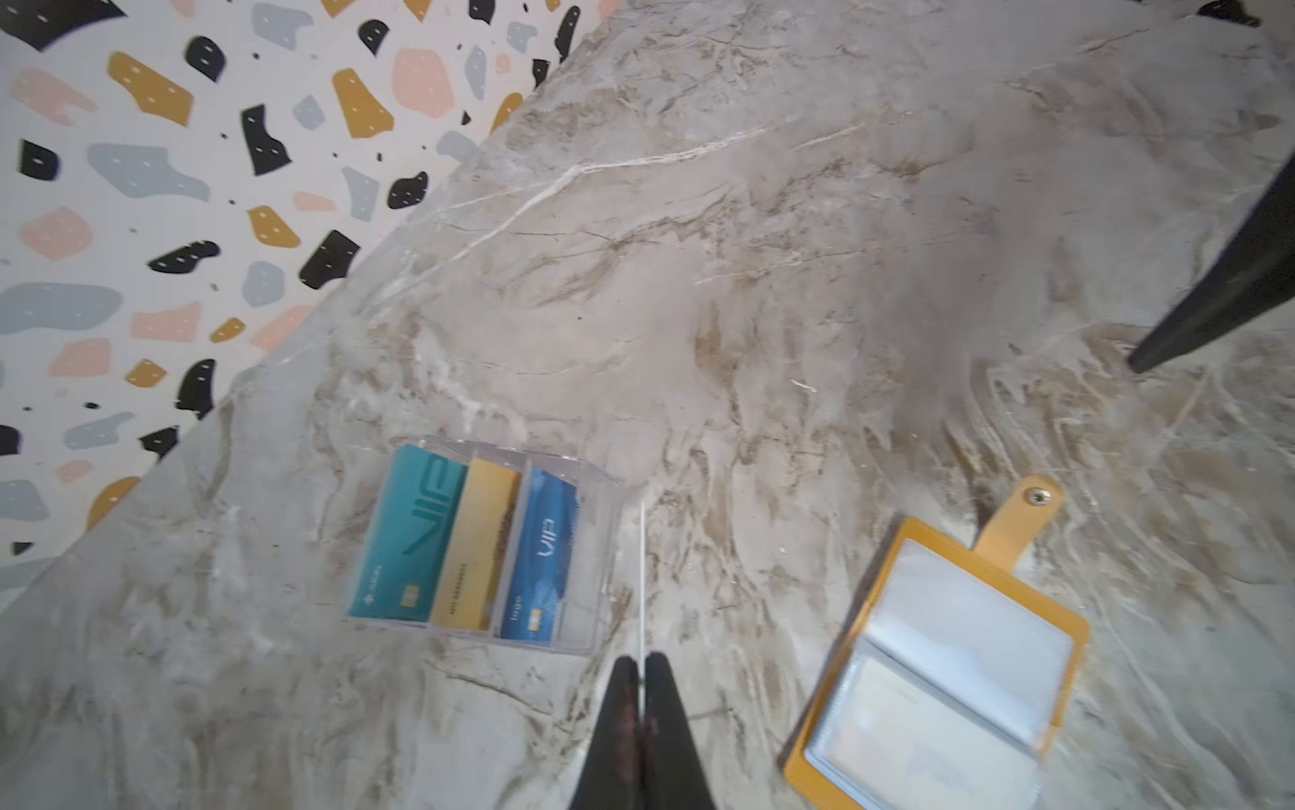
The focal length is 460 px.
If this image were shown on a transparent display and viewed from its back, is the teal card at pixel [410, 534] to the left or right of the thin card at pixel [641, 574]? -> right
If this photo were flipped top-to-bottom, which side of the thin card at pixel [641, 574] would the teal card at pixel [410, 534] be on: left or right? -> left
